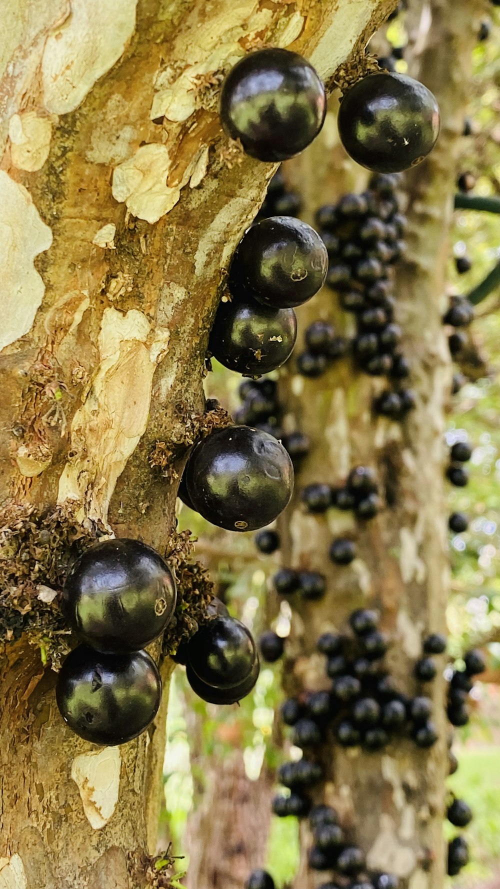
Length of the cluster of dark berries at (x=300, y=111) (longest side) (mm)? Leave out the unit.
47
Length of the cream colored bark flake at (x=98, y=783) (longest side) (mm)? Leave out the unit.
18
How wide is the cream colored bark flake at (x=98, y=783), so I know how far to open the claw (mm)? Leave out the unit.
10
